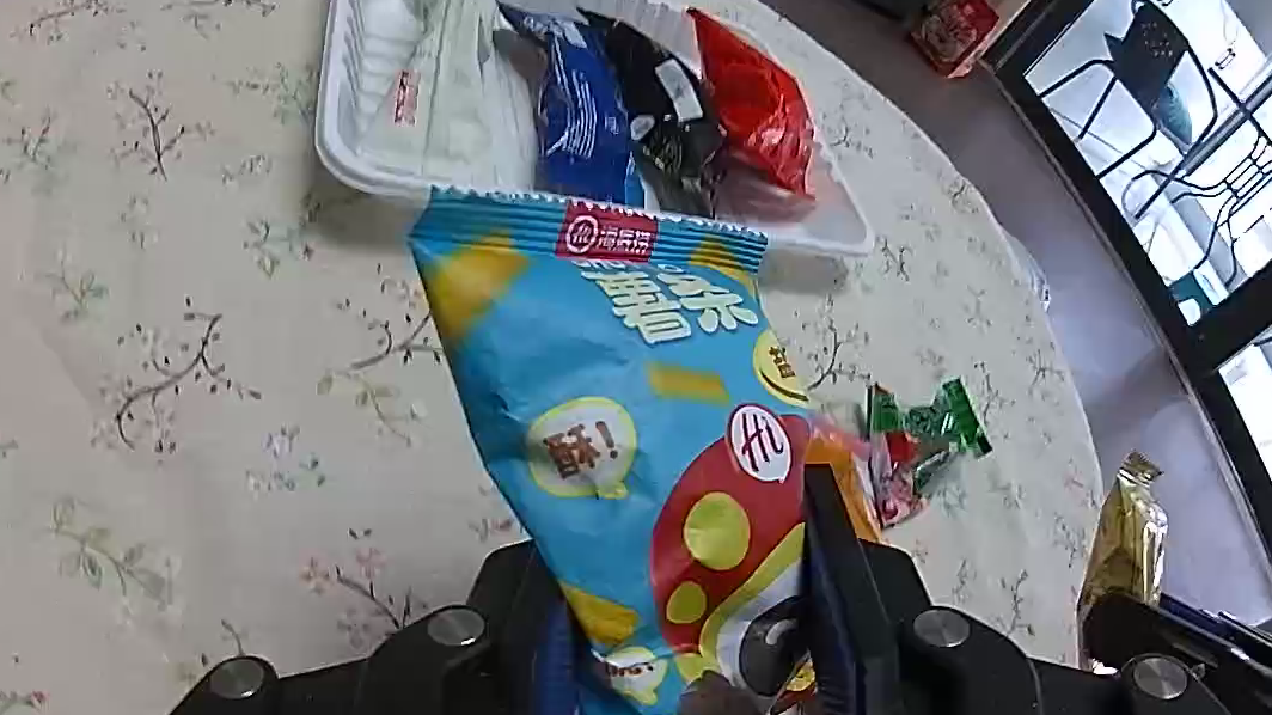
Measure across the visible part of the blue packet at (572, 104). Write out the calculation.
Real size ≈ 4.3 cm
Endpoints: (538, 112), (619, 95)
Size in pixels = √((619 − 538)² + (112 − 95)²) = 83 px
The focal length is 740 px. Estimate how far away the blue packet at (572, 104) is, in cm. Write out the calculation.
Depth = focal length × real size / size in pixels = 740 × 4.3 / 83 = 38.3 cm
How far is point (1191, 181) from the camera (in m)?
2.70
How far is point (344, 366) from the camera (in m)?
0.26
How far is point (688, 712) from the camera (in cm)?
9.4
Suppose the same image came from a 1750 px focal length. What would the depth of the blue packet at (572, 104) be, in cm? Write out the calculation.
Depth = focal length × real size / size in pixels = 1750 × 4.3 / 83 = 90.7 cm
